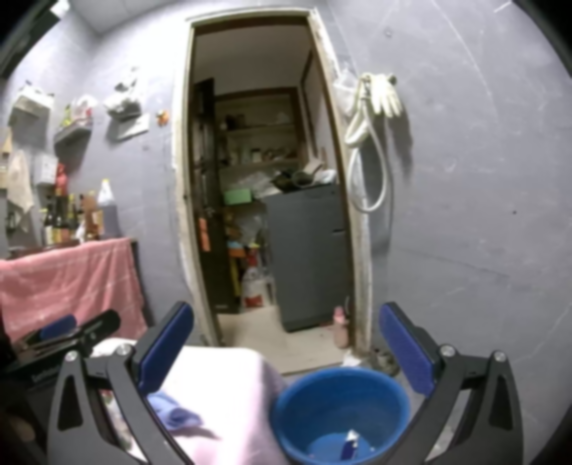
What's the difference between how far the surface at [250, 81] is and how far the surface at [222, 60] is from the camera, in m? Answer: 0.43
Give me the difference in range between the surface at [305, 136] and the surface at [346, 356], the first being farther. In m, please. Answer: 1.03
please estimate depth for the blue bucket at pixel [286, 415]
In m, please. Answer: 0.35
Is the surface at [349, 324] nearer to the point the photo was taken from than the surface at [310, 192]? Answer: Yep
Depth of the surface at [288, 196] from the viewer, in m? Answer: 1.20
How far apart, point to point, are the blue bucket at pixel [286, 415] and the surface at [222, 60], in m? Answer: 2.16
